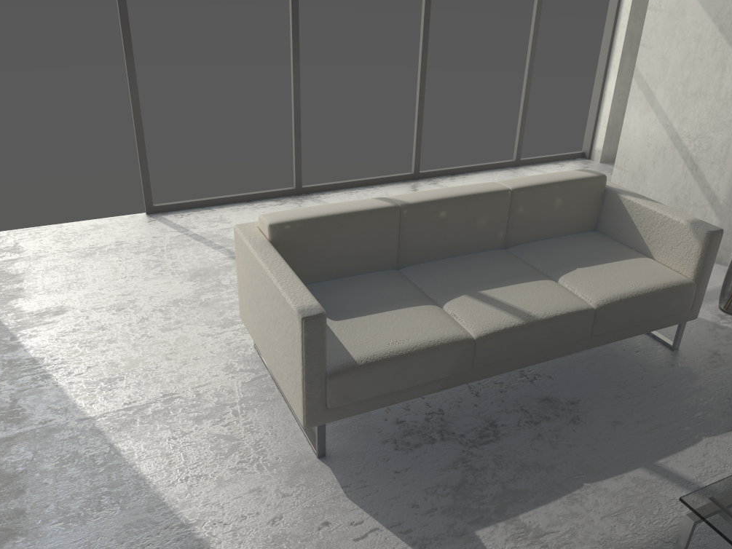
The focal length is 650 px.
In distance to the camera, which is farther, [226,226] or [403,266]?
[226,226]

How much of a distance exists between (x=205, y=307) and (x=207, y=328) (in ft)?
0.64

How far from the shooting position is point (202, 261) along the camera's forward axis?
143 inches

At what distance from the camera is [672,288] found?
2708 mm

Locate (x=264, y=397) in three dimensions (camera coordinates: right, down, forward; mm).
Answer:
(-404, 487, 2562)

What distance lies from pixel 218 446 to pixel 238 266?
73 cm

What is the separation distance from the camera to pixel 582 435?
7.92 ft

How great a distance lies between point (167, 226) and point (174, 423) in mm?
1934

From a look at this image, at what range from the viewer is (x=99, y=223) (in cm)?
407

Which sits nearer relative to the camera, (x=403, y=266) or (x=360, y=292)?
(x=360, y=292)

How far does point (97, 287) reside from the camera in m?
3.32

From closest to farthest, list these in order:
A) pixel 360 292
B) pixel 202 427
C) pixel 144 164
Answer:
pixel 202 427 → pixel 360 292 → pixel 144 164

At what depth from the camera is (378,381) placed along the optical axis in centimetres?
219

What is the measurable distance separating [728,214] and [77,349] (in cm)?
352

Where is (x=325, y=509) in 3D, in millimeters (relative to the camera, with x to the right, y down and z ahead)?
(-128, 750, 2063)

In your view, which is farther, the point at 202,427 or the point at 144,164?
the point at 144,164

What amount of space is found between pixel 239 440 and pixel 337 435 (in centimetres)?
36

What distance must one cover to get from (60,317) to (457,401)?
1.89 meters

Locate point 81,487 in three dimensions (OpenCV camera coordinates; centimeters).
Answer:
(-93, 70, 211)

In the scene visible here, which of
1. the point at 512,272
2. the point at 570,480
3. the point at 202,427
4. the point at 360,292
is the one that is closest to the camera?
the point at 570,480

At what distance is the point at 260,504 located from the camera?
6.79 feet

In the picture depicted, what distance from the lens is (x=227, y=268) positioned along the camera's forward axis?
3558 millimetres

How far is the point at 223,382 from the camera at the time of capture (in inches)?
104
